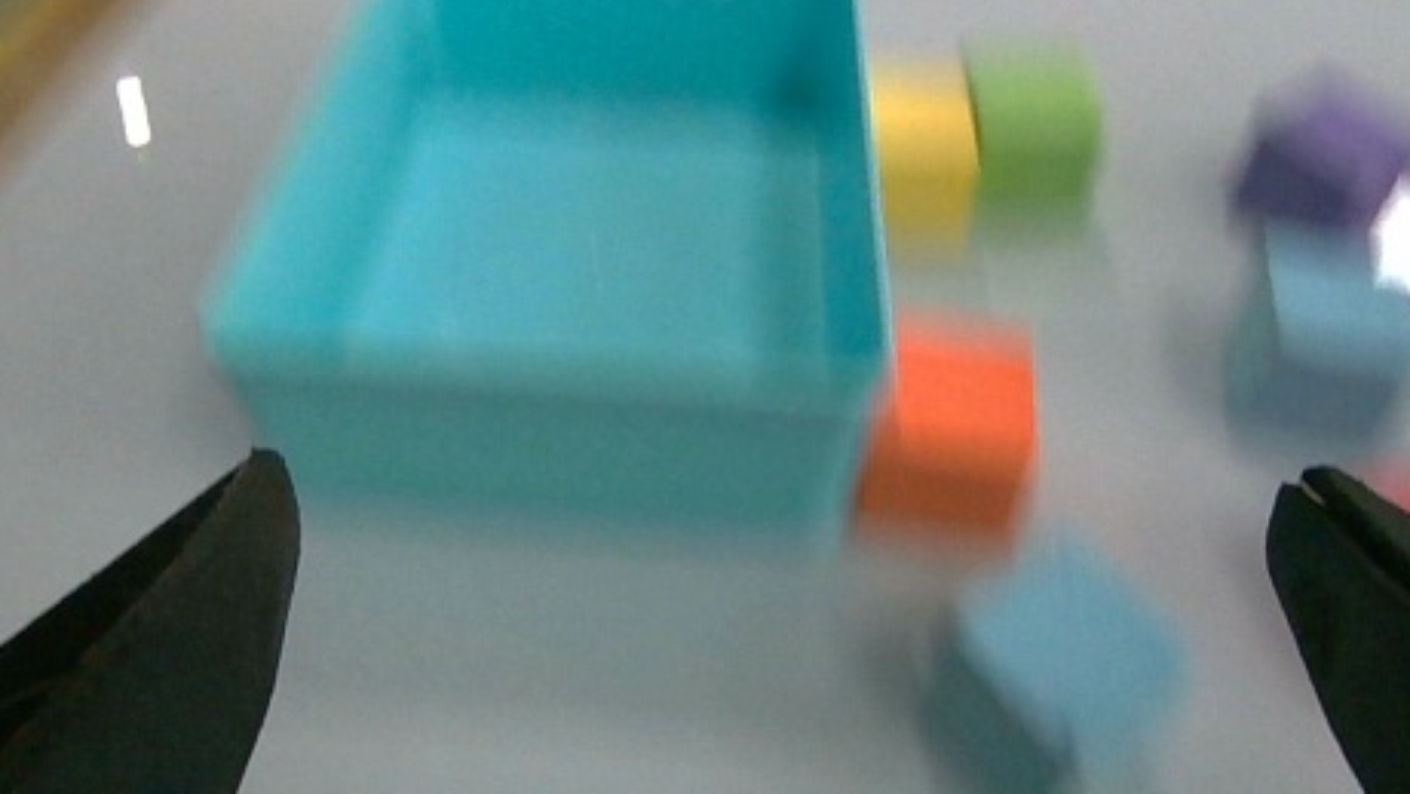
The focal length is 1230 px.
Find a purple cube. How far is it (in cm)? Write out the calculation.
Pixel: (1334, 148)
Endpoints: (1308, 224), (1361, 90)
Size in the image = √((1361 − 1308)² + (224 − 90)²) = 144 px
Real size ≈ 6.8 cm
Distance from the camera = focal length × real size ÷ size in the image = 1230 × 6.8 ÷ 144 = 58.1 cm
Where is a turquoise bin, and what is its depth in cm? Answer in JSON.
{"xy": [553, 265], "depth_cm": 57.2}
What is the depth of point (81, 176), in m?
0.624
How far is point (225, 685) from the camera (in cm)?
8.8
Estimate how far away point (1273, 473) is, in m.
0.484
